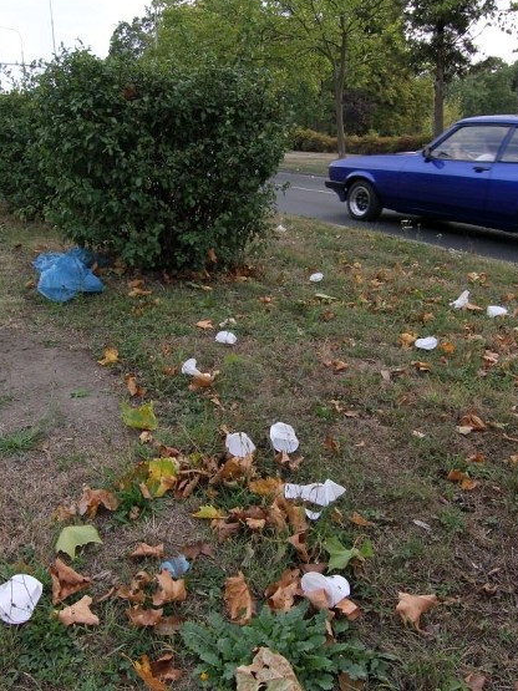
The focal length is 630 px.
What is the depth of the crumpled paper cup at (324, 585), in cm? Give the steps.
Endpoints: (300, 586), (350, 593)
Actual size ≈ 15.8 cm
Size in pixels = √((350 - 300)² + (593 - 586)²) = 50 px
Distance = focal length · actual size / size in pixels = 630 · 15.8 / 50 = 199.1 cm
